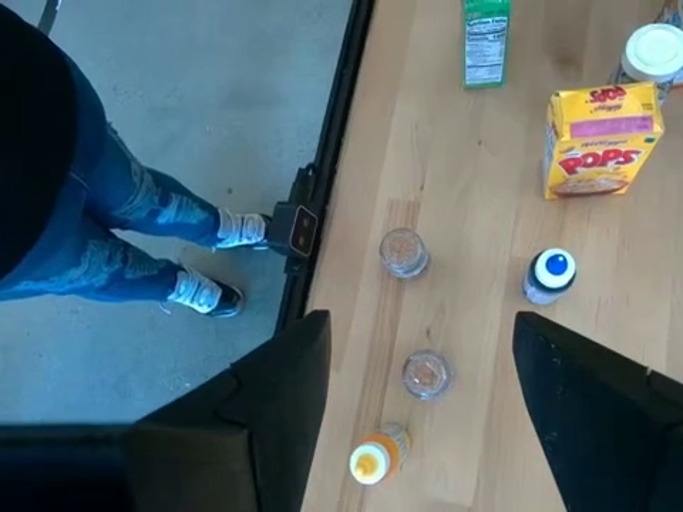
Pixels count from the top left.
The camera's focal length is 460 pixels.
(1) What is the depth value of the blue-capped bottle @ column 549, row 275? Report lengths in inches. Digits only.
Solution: 12.7
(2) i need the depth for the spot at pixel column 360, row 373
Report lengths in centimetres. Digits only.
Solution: 44.5
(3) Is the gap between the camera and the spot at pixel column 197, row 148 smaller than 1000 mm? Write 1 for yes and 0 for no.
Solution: 0
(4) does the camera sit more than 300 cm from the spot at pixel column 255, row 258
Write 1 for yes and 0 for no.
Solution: 0
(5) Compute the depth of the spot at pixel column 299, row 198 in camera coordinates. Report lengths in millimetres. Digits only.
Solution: 458
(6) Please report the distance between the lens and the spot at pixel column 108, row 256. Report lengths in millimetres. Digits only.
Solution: 924
